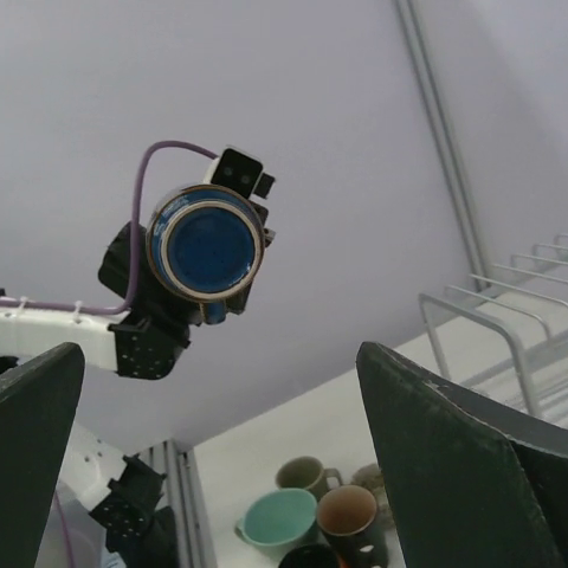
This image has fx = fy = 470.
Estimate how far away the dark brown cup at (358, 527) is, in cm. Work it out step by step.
Real size ≈ 5.7 cm
Edges: (325, 535), (379, 523)
Size in the image = √((379 − 325)² + (535 − 523)²) = 55 px
Distance = focal length × real size ÷ size in the image = 470 × 5.7 ÷ 55 = 48.7 cm
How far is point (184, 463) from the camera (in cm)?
84.7
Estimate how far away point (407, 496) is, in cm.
11.0
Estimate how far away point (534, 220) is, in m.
0.776
